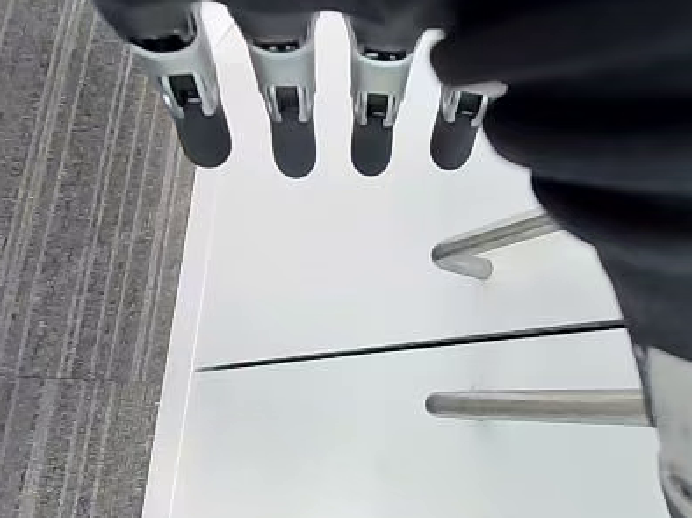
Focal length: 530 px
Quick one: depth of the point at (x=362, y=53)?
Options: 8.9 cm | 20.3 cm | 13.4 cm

13.4 cm

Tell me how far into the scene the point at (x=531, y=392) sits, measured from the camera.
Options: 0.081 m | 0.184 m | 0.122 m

0.184 m

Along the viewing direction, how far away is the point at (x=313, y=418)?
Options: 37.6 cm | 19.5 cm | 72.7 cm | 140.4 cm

37.6 cm

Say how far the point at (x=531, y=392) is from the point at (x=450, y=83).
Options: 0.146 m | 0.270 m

0.146 m

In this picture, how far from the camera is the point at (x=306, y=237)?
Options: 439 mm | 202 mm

439 mm

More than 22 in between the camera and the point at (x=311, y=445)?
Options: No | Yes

No

